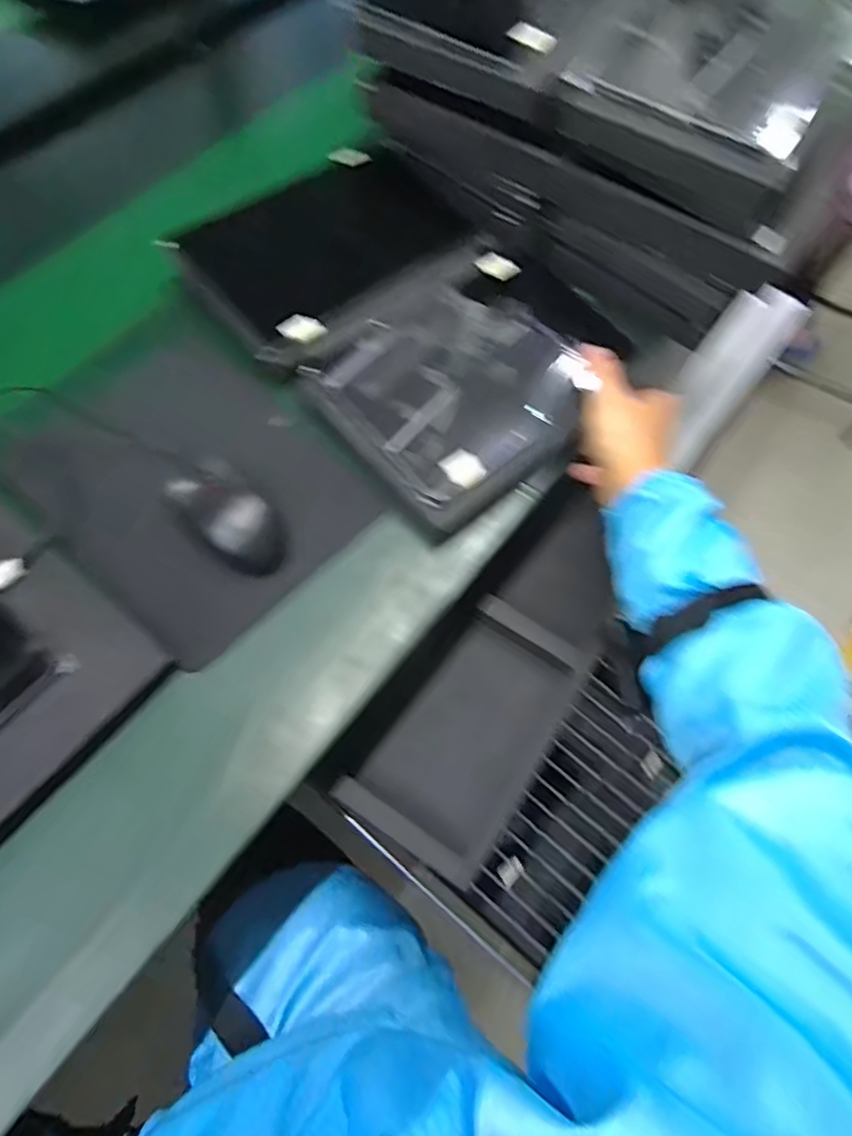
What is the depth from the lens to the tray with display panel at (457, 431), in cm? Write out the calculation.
Opposite edges: (383, 481), (569, 338)
True span parallel to the image plane ≈ 20.2 cm
Apparent span = √((569 - 383)² + (481 - 338)²) = 235 px
Focal length ≈ 630 px
Distance from the camera = focal length · true span / apparent span = 630 · 20.2 / 235 = 54.2 cm
